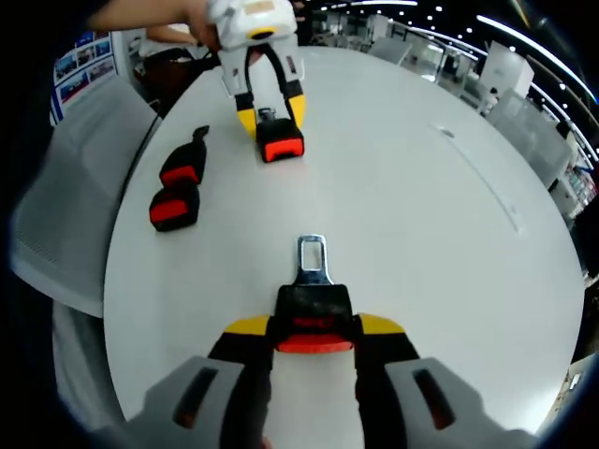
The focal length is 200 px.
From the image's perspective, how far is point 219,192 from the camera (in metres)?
0.196

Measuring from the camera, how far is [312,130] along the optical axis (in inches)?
10.37

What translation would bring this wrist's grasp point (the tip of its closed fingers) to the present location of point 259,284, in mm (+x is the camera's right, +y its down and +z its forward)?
(-40, -18, 20)

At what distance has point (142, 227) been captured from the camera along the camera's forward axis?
0.554ft

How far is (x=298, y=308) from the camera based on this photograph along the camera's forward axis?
0.110 m

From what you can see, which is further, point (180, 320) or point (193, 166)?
point (193, 166)

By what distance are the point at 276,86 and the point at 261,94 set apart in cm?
6.4

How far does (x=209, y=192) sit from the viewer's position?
7.71 inches

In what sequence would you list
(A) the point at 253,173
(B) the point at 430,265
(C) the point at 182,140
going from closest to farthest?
(B) the point at 430,265 < (A) the point at 253,173 < (C) the point at 182,140

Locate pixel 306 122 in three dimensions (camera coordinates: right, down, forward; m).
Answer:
(0.001, -0.166, 0.279)

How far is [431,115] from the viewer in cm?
36.2

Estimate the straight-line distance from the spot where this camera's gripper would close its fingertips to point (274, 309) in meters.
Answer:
0.029

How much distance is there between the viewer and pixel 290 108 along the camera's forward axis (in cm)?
21.1

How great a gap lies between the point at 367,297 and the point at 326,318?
0.051 meters

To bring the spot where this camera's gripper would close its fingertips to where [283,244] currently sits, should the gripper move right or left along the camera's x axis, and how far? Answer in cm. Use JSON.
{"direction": "left", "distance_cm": 2.3}

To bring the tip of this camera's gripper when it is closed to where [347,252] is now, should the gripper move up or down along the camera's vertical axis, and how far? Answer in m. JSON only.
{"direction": "up", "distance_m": 0.041}

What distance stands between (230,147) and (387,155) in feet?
0.698

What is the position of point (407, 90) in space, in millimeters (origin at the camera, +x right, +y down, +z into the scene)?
(336, -457, 471)

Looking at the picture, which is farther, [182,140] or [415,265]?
[182,140]

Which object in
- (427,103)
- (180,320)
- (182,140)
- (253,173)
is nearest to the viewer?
(180,320)

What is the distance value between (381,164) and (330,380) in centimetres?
23.6

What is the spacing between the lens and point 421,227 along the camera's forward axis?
17.8 cm

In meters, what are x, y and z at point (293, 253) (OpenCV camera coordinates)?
(-0.010, 0.021, 0.161)

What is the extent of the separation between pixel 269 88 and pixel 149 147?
30.1 cm

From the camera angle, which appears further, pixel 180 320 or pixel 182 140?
pixel 182 140

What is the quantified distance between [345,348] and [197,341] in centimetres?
11.0

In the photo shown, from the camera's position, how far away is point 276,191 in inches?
7.75
